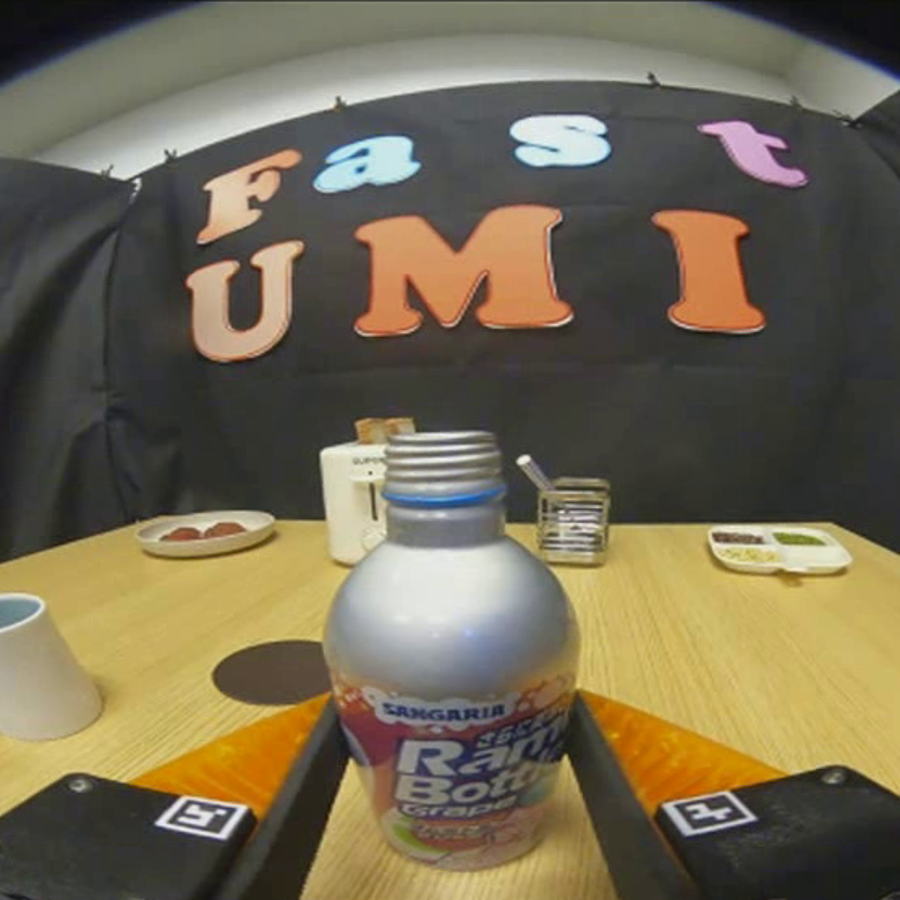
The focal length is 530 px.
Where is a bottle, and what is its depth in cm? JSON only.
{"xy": [452, 659], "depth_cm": 10.6}
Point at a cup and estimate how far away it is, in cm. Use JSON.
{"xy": [15, 667], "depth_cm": 19.1}
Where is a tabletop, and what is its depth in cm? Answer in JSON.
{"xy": [849, 675], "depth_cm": 24.5}
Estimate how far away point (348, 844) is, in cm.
15.9
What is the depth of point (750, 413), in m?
0.77
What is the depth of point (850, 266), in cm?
65.3
